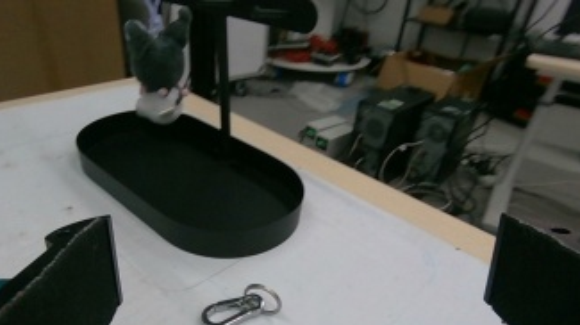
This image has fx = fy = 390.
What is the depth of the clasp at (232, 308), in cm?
31.1
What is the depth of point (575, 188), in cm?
187.9
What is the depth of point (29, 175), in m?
0.429
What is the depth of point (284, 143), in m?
0.579
